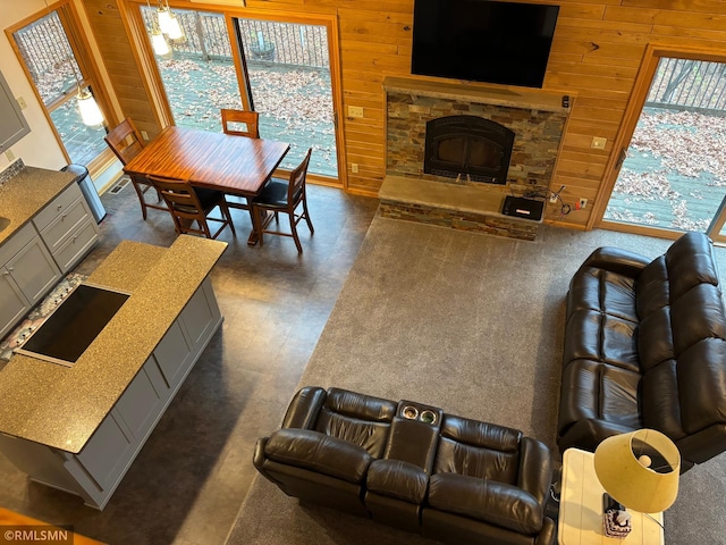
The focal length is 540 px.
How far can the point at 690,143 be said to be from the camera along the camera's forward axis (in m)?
5.42

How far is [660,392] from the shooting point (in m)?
3.54

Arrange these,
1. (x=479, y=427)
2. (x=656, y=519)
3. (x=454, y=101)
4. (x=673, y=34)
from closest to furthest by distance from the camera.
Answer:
(x=656, y=519) → (x=479, y=427) → (x=673, y=34) → (x=454, y=101)

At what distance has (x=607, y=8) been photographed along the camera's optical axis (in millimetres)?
4367

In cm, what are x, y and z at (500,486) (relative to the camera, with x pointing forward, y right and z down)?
(287, 73, 113)

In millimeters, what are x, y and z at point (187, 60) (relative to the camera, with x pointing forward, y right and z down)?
(6547, -2117, -2556)

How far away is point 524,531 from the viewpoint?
8.95 ft

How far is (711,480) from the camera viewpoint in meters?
3.76

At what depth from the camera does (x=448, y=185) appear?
5.79m

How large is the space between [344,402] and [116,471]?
5.48 feet

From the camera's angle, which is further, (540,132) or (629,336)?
(540,132)

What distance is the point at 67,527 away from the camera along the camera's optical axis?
12.0 feet

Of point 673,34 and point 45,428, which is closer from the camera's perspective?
point 45,428

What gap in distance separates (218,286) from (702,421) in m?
4.09

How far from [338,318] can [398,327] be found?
1.81 ft

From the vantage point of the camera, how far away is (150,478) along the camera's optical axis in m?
3.91

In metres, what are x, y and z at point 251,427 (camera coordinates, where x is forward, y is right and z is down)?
(4.18, -0.86, 1.20)

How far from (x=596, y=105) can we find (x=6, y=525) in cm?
567

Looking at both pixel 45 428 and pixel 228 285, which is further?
pixel 228 285

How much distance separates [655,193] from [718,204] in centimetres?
58

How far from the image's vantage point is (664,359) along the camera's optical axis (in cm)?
374

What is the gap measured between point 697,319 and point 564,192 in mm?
2228

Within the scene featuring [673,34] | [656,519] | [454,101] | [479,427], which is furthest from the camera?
[454,101]
